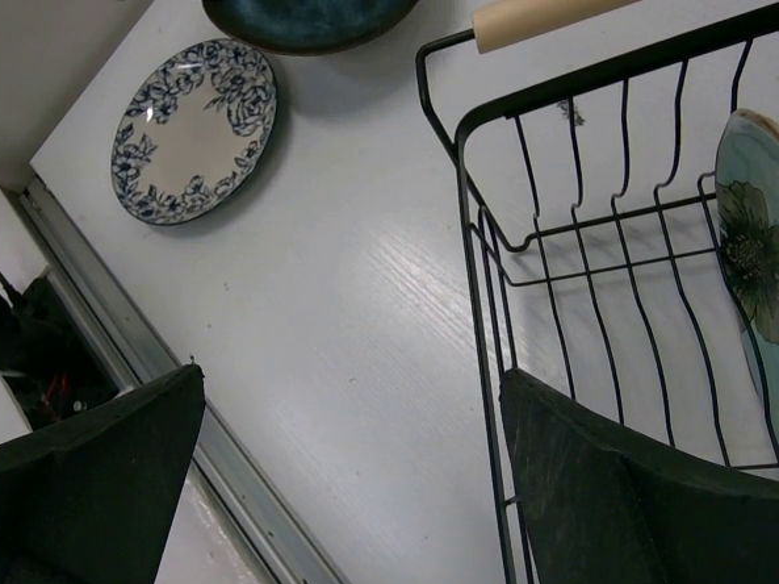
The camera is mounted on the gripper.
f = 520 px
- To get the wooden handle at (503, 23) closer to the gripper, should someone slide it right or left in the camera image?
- Left
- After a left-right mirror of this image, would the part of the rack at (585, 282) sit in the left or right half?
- Left
